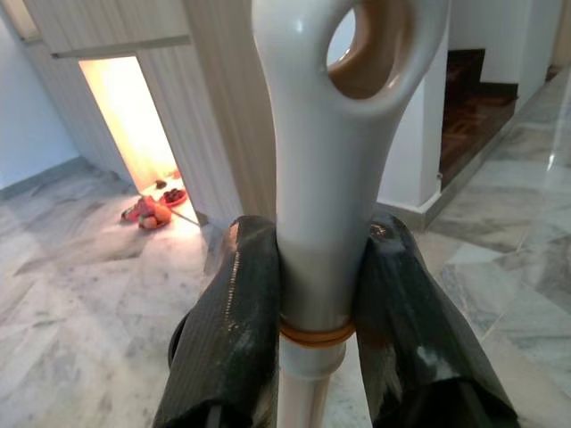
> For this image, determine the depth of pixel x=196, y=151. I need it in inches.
51.8in.
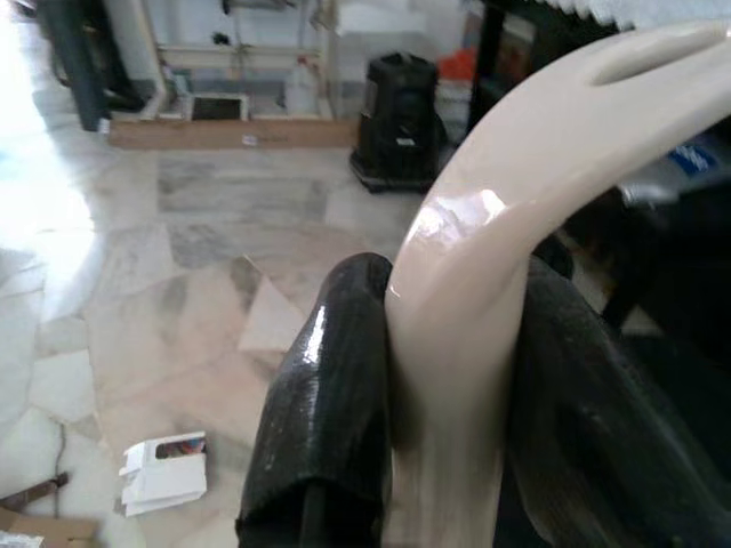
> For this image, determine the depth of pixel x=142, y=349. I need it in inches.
39.5in.
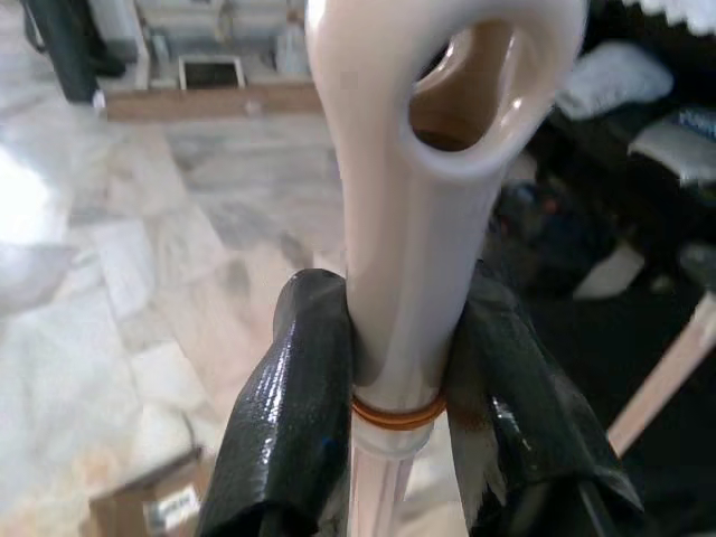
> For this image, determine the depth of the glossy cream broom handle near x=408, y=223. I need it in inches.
2.4in.
